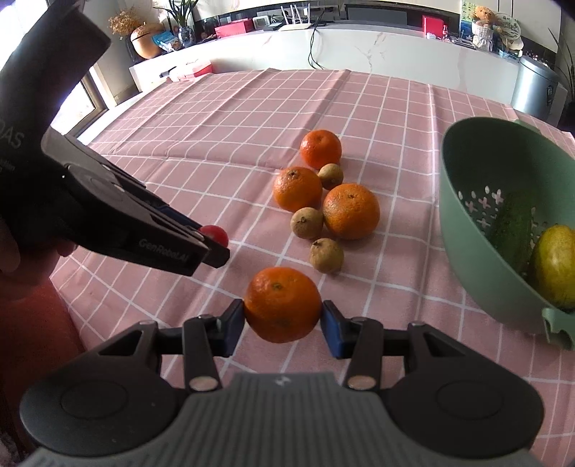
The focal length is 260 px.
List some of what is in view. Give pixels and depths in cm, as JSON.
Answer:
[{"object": "green colander", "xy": [478, 230], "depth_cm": 11.0}, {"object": "orange", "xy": [283, 304], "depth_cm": 12.2}]

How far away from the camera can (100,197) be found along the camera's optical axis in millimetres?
80

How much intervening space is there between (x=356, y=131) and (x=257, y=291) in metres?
0.265

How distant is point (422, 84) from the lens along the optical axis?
386 millimetres

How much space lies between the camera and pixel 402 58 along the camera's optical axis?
1158 mm

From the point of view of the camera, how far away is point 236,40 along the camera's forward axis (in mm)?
1414

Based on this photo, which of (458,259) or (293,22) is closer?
(458,259)

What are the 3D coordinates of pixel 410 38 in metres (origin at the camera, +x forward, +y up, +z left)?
(1.040, 1.124, -0.699)

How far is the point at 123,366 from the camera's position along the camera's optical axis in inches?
2.22

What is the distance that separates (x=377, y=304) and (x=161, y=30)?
2555 millimetres

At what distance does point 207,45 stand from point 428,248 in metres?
2.035

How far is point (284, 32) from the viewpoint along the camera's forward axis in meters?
1.285

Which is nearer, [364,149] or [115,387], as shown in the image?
[115,387]

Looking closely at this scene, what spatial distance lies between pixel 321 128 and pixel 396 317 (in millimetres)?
252

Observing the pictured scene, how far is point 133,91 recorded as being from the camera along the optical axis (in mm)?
2054

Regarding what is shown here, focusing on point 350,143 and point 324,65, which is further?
point 324,65

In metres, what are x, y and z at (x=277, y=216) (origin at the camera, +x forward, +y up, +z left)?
(0.247, 0.023, 0.005)

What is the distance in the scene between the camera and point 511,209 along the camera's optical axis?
160mm
